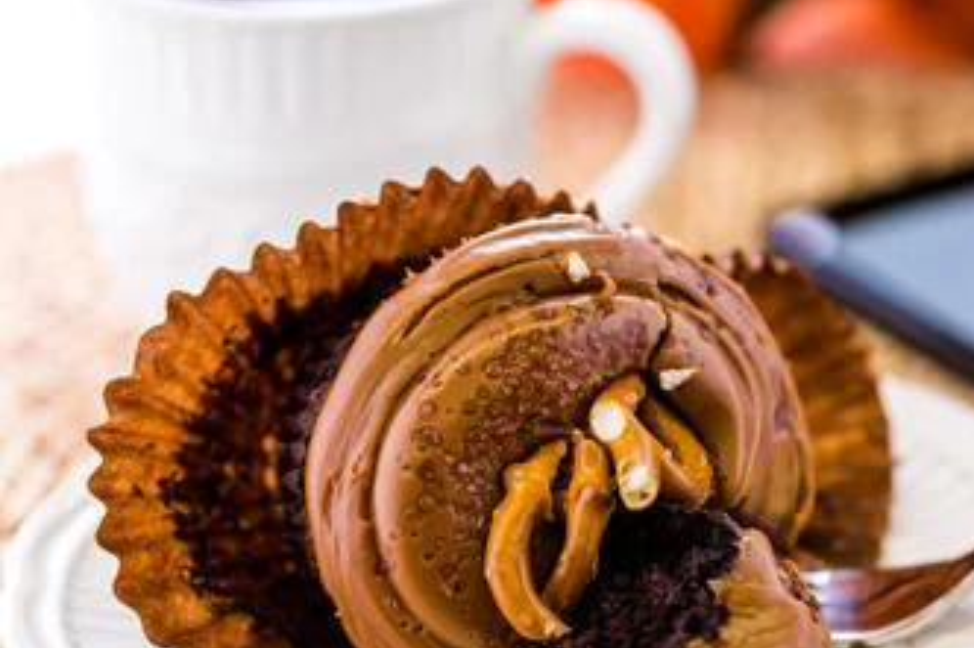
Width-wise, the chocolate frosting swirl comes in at 0.069 metres.
